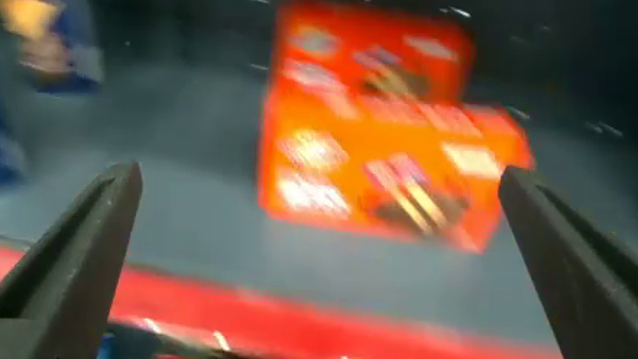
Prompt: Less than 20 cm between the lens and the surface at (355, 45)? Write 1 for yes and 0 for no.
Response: 0

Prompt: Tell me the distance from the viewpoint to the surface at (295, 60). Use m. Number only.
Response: 0.482

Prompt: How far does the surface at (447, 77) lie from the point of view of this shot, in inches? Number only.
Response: 18.8

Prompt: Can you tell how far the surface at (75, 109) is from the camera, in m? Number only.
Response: 0.455

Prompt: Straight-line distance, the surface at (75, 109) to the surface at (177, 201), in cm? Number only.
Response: 17.0

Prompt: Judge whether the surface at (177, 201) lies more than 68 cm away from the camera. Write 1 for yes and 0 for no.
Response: 0

